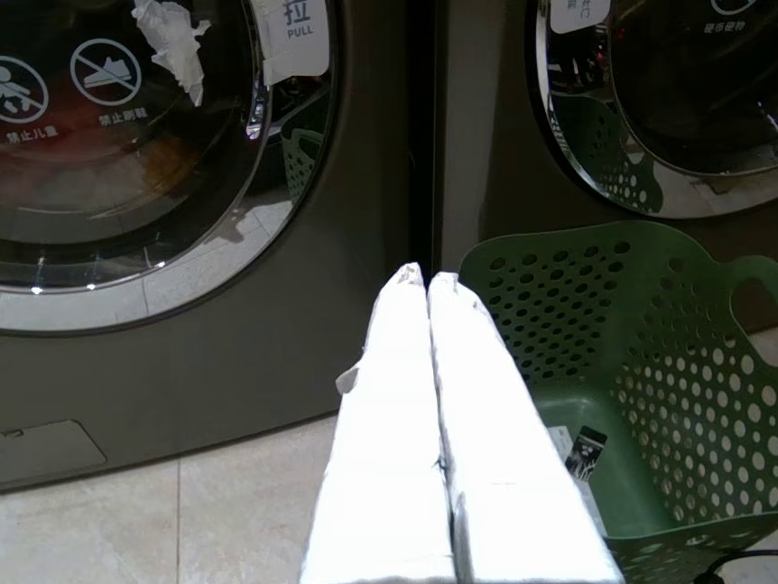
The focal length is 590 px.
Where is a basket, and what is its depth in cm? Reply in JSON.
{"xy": [697, 389], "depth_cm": 68.5}
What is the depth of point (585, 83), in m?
0.560
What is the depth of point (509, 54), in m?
0.538
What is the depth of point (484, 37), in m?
0.529
